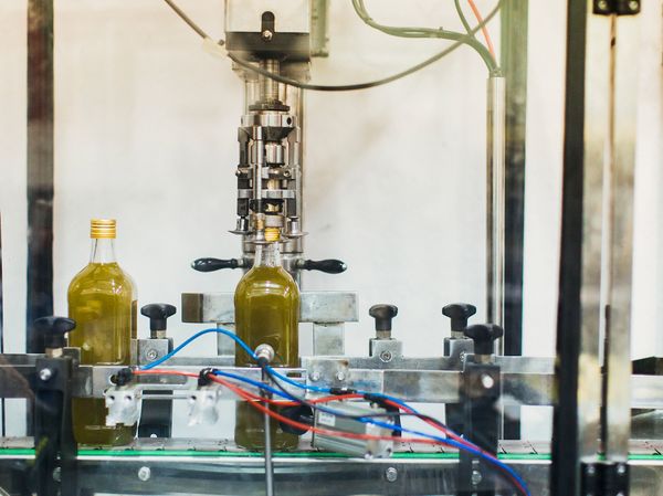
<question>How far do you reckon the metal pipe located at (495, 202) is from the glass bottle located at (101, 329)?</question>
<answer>The distance is about 2.4 feet.</answer>
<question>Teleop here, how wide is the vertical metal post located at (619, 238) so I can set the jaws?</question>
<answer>I'd put it at 0.1 feet.</answer>
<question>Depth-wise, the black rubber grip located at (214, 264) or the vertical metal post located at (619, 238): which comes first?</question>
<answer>That would be the vertical metal post.</answer>
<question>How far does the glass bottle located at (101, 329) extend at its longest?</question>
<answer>around 0.9 feet</answer>
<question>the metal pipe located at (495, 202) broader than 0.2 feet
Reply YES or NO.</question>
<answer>NO</answer>
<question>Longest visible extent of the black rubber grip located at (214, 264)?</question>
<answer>I'd guess 0.2 feet.</answer>
